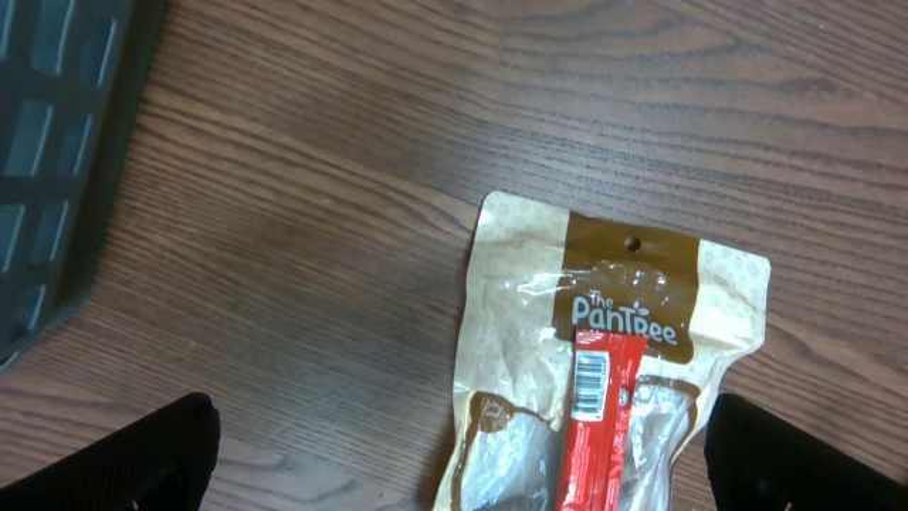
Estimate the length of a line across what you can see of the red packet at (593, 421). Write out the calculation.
Real span ≈ 2.7 cm
Edge pixels: (571, 419), (627, 426)
Span in pixels = √((627 - 571)² + (426 - 419)²) = 56 px
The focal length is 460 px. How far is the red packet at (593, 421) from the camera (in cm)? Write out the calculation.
Distance = focal length · real span / span in pixels = 460 · 2.7 / 56 = 22.2 cm
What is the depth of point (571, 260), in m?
0.225
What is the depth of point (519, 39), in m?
0.223
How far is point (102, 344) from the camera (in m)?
0.238
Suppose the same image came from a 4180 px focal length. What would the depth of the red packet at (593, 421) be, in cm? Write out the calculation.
Distance = focal length · real span / span in pixels = 4180 · 2.7 / 56 = 201.5 cm
